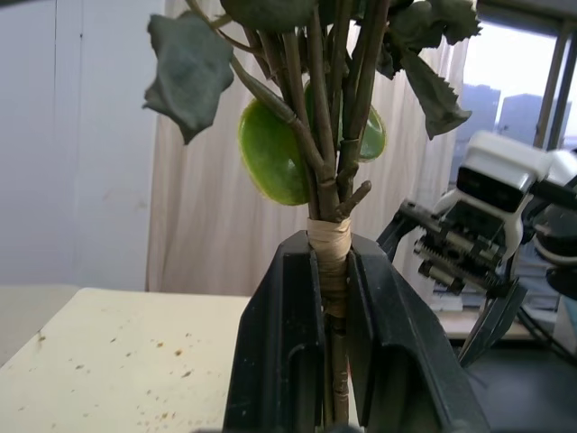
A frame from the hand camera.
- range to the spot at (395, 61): 9.8 centimetres
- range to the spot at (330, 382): 8.7 centimetres
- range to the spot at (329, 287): 8.5 centimetres
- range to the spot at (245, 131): 8.3 centimetres
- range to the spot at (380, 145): 9.8 centimetres
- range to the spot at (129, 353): 44.5 centimetres
